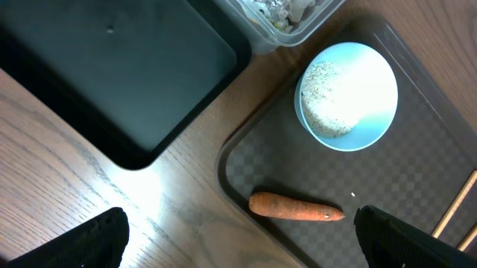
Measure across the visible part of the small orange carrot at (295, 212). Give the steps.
True span ≈ 2.2 cm
Opposite edges: (294, 219), (298, 200)
Apparent span = √((298 - 294)² + (219 - 200)²) = 19 px
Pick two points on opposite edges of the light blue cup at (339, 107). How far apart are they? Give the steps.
True span ≈ 11.8 cm
Opposite edges: (317, 139), (380, 53)
Apparent span = √((380 - 317)² + (139 - 53)²) = 107 px
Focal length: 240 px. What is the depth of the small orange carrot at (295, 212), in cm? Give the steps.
Depth = focal length × true span / apparent span = 240 × 2.2 / 19 = 27.8 cm
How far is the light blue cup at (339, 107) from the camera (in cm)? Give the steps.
Depth = focal length × true span / apparent span = 240 × 11.8 / 107 = 26.5 cm
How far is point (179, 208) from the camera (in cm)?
29.6
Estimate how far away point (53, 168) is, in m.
0.27
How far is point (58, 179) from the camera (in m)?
0.27
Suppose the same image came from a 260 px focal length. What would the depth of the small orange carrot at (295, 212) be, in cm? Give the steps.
Depth = focal length × true span / apparent span = 260 × 2.2 / 19 = 30.1 cm
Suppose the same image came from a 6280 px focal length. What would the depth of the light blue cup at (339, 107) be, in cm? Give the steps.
Depth = focal length × true span / apparent span = 6280 × 11.8 / 107 = 692.6 cm
